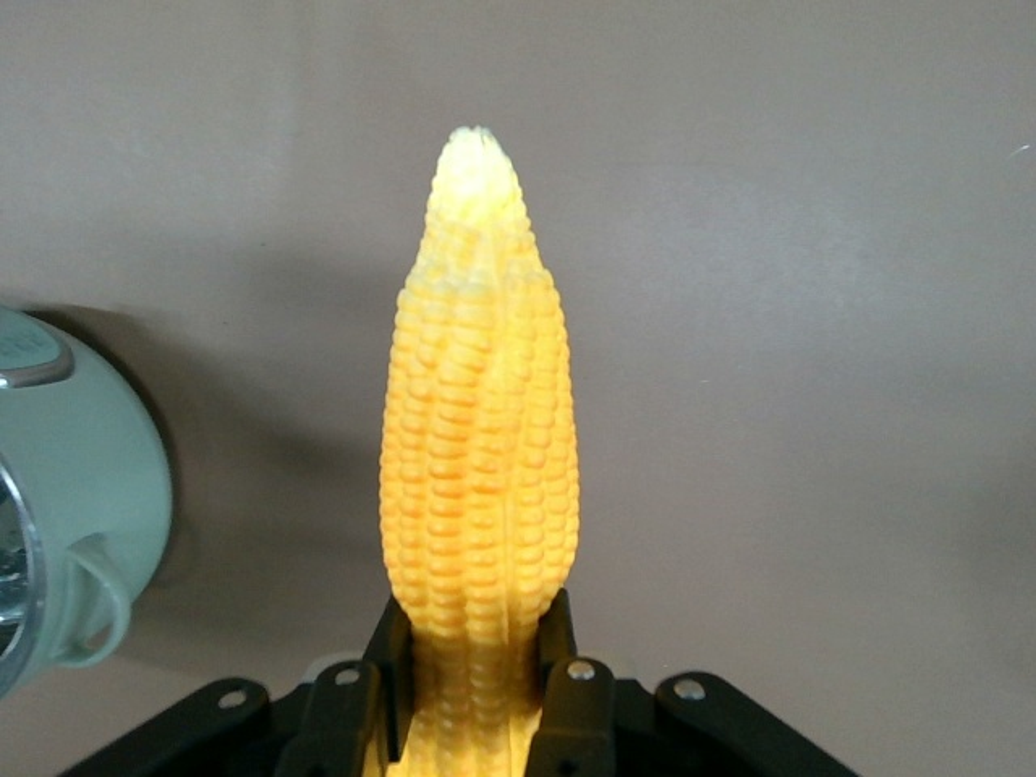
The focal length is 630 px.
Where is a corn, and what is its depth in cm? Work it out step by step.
Pixel: (479, 476)
Edge pixels: (382, 452), (575, 452)
Size in the image = 575 − 382 = 193 px
Real size ≈ 4.2 cm
Distance from the camera = focal length × real size / size in the image = 630 × 4.2 / 193 = 13.7 cm
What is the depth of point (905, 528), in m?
0.430
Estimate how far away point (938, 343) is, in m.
0.406
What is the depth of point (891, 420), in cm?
41.7
